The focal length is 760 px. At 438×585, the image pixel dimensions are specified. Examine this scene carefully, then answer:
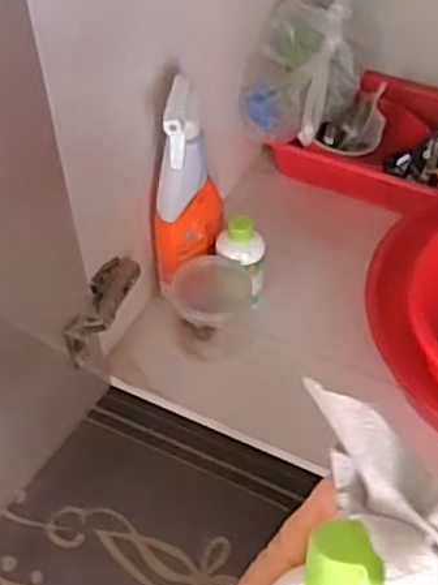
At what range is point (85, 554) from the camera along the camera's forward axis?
2.459 ft

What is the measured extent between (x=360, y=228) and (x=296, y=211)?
0.309 feet

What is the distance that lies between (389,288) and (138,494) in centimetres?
35.6

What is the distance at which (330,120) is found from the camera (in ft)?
3.25

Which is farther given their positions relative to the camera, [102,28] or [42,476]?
[42,476]

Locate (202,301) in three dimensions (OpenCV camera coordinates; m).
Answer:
(-0.017, 0.010, 0.792)

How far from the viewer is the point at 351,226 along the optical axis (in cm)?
89.0

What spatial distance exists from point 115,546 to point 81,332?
0.753 ft

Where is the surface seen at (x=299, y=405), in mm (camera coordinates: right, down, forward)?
(89, 125, 831)

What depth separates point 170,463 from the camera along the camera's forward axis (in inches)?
33.14

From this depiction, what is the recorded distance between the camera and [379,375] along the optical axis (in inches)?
30.37

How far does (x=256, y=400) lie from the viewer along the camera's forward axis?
842 mm

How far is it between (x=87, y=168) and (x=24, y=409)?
0.23 meters

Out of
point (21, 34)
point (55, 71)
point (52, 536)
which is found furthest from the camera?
point (52, 536)

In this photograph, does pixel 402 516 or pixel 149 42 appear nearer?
pixel 402 516

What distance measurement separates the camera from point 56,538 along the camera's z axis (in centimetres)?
76.6

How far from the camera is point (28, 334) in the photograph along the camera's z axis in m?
0.65

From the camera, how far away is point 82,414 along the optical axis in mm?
791

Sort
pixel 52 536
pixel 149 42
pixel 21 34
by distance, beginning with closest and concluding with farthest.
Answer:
pixel 21 34, pixel 149 42, pixel 52 536

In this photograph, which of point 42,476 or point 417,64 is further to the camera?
point 417,64

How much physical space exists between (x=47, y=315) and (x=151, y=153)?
0.20 metres

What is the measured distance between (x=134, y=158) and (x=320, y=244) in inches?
10.84

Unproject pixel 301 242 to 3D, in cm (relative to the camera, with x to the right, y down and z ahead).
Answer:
(9.9, -5.9, 92.2)
